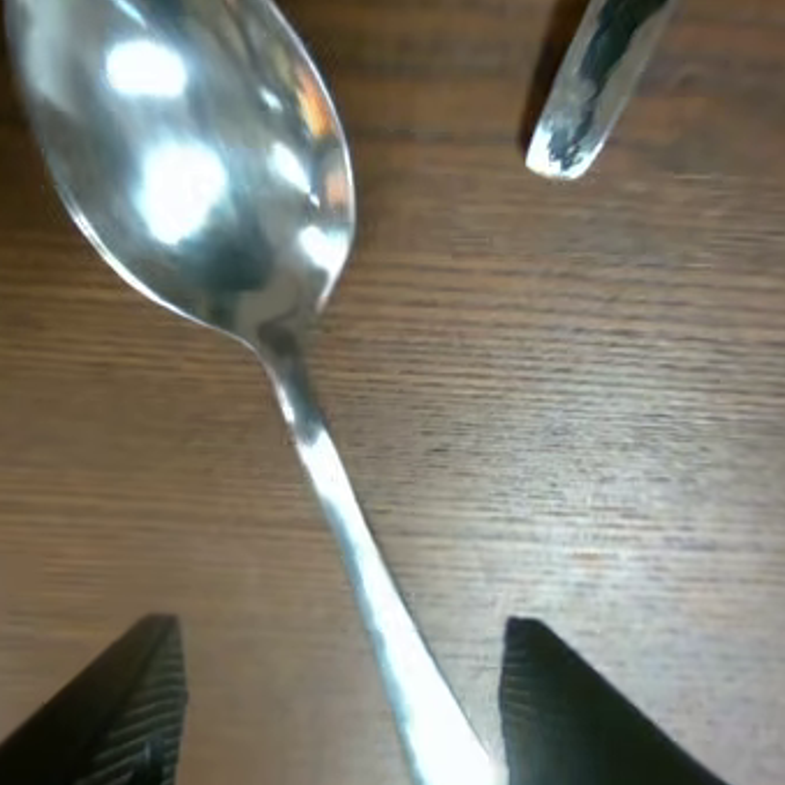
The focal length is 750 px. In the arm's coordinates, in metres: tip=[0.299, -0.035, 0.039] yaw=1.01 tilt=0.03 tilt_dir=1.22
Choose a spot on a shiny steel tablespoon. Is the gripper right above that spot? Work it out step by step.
Shiny steel tablespoon: pixel (191, 160)
Where the gripper would land: (325, 456)
Error right in the image ≈ -0.020 m
Error up in the image ≈ 0.054 m
Image right, in the arm's axes = (cos(yaw), sin(yaw)) = (cos(1.01), sin(1.01)) = (0.532, 0.847)
Image up, in the arm's axes = (-sin(yaw), cos(yaw)) = (-0.847, 0.532)
Move = error right · image right + error up · image up = -0.020 · (0.532, 0.847) + 0.054 · (-0.847, 0.532) = (-0.056, 0.012) m
New position = tip + move = (0.299, -0.035) + (-0.056, 0.012) = (0.243, -0.023) m
Distance to move = √((-0.056)² + 0.012²) = 0.057 m
Lined up (within 0.02 m)? 0.057 ≥ 0.02, so no
